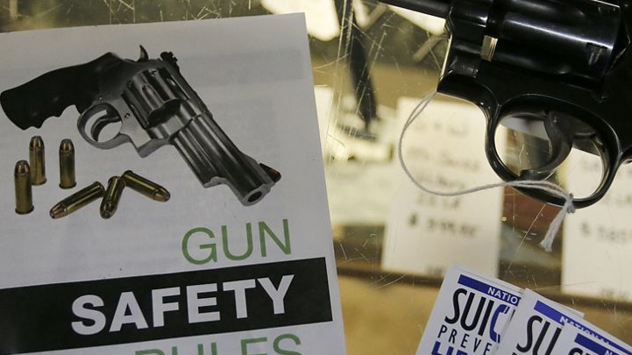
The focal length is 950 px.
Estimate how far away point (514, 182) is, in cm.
36.2
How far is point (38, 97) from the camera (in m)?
0.36
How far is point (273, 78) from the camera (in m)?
0.37
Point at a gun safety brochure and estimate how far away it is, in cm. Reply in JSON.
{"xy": [142, 274], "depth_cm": 34.4}
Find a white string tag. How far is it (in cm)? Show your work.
Location: (527, 184)
Edge pixels: (401, 135), (563, 218)
Size in the image = sqrt((563 - 401)^2 + (218 - 135)^2) = 182 px
Actual size: about 6.9 cm
Depth = focal length * actual size / size in the image = 950 * 6.9 / 182 = 36.0 cm
